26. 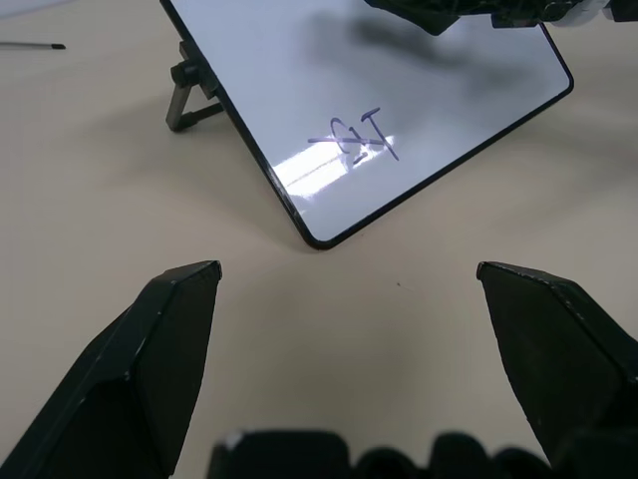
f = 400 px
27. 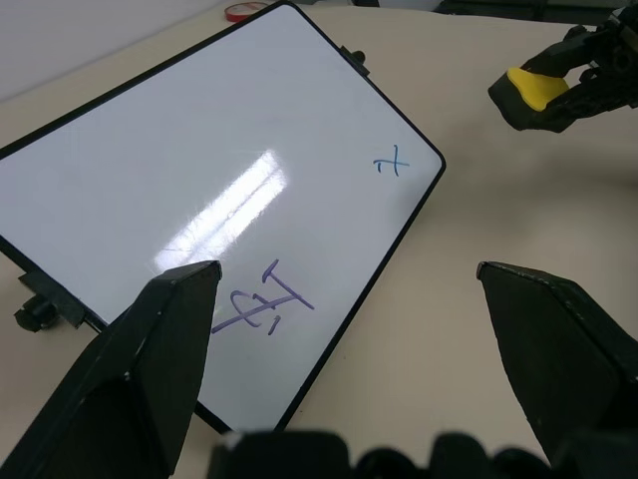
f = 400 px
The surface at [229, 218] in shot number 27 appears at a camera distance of 242 millimetres.
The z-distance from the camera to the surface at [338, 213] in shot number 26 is 245 millimetres.
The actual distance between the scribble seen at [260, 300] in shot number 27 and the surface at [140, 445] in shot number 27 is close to 167 millimetres.
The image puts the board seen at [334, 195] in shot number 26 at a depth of 246 millimetres.
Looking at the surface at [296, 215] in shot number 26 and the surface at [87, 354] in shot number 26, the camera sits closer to the surface at [87, 354] in shot number 26.
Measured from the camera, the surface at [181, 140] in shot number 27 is 245 millimetres away.
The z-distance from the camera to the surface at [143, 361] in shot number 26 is 61 millimetres.
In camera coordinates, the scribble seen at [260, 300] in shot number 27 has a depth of 233 millimetres.
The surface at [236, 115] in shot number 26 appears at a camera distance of 231 millimetres.
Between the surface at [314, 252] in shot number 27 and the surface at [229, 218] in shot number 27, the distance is 60 millimetres.
